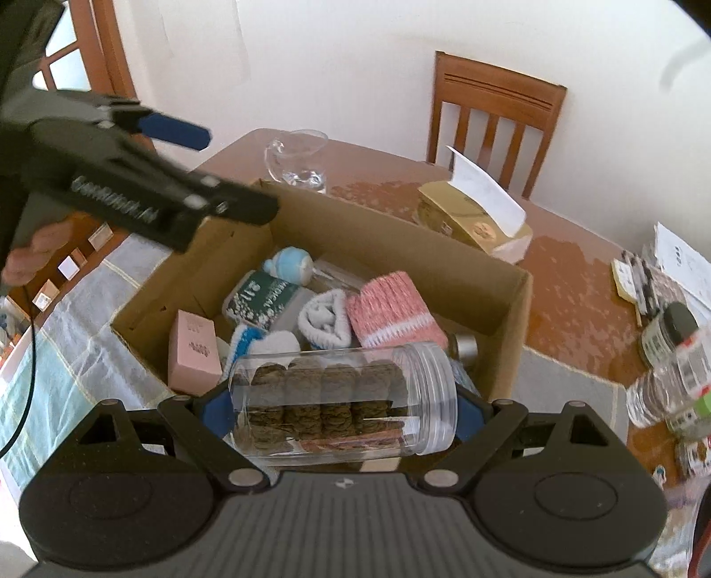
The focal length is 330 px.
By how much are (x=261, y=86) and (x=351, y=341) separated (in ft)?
4.102

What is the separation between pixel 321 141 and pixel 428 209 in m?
0.166

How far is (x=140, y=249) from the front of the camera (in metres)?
0.412

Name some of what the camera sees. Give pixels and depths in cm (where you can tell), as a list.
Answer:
- clear jar (342, 400)
- white sock (322, 320): 27.3 cm
- box (391, 236): 28.8 cm
- pink cloth (393, 309): 24.8 cm

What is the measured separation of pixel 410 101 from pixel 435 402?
104.1 centimetres

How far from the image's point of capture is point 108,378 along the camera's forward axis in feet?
0.963

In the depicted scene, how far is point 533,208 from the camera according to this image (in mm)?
457

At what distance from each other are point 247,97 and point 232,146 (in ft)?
2.622

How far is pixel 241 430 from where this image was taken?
4.07 inches

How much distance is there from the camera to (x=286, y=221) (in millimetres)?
343

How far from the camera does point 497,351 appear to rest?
25.4 cm

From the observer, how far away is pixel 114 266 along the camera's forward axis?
394mm

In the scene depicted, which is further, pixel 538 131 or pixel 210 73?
pixel 210 73

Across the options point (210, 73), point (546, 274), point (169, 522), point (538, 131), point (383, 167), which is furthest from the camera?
point (210, 73)

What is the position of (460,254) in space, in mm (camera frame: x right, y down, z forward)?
(97, -42, 261)

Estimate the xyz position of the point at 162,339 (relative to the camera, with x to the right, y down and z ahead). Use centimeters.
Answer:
(-16.9, 3.2, 27.5)

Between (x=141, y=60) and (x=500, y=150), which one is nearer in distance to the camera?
(x=500, y=150)

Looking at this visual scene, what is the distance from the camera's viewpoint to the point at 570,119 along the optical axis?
2.144 feet
